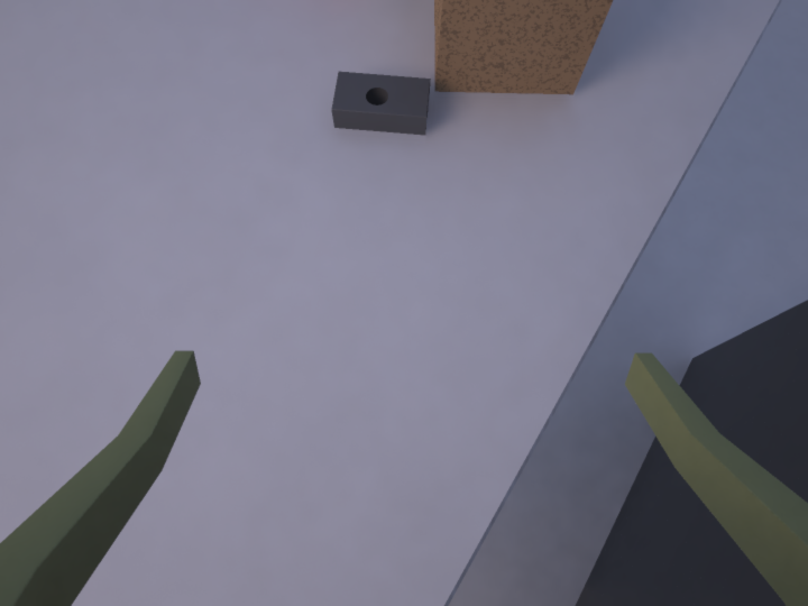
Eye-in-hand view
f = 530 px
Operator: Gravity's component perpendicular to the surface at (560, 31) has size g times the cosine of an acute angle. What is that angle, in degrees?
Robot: 90°
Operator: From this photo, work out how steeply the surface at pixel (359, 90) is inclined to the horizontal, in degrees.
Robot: 1°
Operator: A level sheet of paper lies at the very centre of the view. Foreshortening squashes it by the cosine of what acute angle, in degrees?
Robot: 21°
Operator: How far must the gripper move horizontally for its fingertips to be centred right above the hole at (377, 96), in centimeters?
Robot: 22 centimetres
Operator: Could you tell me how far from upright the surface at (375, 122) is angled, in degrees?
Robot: 0°
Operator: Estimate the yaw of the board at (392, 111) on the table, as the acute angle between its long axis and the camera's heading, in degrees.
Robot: 86°
